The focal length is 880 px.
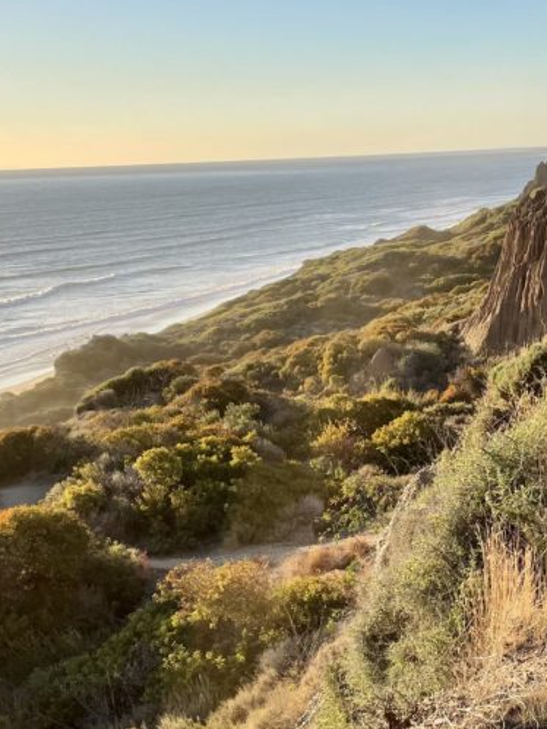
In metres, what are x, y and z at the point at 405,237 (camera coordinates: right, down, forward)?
(10.99, -10.21, 73.61)

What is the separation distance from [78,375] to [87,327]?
677 inches

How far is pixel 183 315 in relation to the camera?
56731mm

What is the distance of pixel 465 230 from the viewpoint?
67360mm

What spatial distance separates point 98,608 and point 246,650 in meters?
3.69

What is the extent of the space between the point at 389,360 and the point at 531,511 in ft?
68.1

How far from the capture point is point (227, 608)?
10604mm

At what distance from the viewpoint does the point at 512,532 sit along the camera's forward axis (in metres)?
5.33

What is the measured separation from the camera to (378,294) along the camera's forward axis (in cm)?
4860

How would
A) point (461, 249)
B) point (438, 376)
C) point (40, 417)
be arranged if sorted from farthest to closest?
point (461, 249) → point (40, 417) → point (438, 376)

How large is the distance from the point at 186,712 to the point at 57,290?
2489 inches

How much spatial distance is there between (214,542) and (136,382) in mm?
14255

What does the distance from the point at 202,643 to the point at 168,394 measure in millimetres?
16353

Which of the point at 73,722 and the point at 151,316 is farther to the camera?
the point at 151,316

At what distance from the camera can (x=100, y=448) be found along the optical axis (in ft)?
64.9

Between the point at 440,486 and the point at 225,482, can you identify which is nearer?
the point at 440,486

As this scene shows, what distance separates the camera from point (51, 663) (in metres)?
11.4

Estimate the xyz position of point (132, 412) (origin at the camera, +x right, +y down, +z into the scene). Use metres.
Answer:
(-3.82, 1.38, 24.95)

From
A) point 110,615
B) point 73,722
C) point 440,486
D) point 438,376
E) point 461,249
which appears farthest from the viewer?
point 461,249

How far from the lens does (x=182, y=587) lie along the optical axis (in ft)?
38.6

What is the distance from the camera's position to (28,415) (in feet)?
106

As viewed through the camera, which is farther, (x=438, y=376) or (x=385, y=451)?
(x=438, y=376)

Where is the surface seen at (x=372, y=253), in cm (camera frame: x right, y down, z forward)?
(679, -732, 6078)
